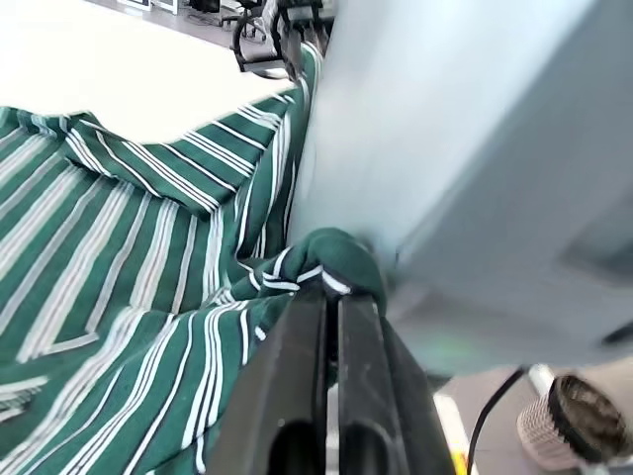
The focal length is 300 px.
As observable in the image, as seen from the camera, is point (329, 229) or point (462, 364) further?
point (462, 364)

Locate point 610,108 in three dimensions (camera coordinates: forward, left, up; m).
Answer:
(0.069, -0.067, 0.035)

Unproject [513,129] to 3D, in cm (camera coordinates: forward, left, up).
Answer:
(7.5, -4.7, 3.2)

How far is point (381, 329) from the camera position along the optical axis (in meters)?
0.069

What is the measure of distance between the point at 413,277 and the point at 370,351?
0.038 m

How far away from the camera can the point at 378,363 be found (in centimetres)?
6.2

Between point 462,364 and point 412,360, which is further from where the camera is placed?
point 462,364

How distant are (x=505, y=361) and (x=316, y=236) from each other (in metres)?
0.117

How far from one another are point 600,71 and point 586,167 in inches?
0.96

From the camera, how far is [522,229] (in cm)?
9.2

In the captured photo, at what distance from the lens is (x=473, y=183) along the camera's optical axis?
0.084 meters

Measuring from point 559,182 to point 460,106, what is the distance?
35mm

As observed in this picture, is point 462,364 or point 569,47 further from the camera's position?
point 462,364

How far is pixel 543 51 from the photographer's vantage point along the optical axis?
68 mm

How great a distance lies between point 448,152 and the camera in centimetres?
8.6

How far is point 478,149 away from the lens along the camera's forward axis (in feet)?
0.262

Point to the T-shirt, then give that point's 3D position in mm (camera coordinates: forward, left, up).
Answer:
[326,259], at (84, -1, 0)

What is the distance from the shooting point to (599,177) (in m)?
0.081
